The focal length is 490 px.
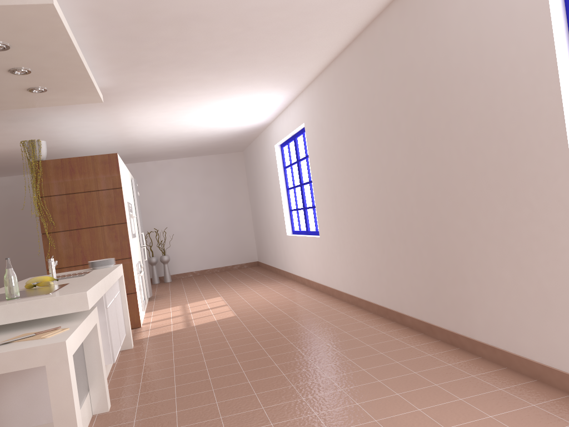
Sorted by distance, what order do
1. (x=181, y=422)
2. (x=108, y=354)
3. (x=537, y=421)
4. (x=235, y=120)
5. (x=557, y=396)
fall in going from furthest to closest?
(x=235, y=120) → (x=108, y=354) → (x=181, y=422) → (x=557, y=396) → (x=537, y=421)

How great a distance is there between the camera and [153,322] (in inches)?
229

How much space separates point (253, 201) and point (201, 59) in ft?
19.9

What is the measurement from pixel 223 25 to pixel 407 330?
2753 mm

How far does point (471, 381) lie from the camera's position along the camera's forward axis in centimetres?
275

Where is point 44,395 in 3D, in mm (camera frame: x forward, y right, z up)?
(2584, -1257, -951)

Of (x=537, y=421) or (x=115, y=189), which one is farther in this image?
(x=115, y=189)

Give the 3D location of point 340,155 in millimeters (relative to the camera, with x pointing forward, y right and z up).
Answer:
(5045, 577, 595)

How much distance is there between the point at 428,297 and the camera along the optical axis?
3691 millimetres

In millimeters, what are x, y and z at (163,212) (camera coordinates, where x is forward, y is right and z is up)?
(10271, -2531, 17)

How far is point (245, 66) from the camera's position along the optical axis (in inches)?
185

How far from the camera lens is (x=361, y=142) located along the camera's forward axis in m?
4.50

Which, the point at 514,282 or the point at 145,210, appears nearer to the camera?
the point at 514,282

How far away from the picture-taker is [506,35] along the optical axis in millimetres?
2539

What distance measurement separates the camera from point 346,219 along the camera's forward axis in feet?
16.9

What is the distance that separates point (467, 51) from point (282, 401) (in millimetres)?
2286

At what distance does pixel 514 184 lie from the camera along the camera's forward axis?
263cm

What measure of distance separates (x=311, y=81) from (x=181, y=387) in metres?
3.62

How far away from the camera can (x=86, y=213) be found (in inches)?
216

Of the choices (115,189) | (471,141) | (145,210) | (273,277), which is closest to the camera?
(471,141)

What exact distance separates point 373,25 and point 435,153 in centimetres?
131

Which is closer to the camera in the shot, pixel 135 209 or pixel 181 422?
pixel 181 422

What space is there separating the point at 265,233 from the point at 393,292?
17.6 feet
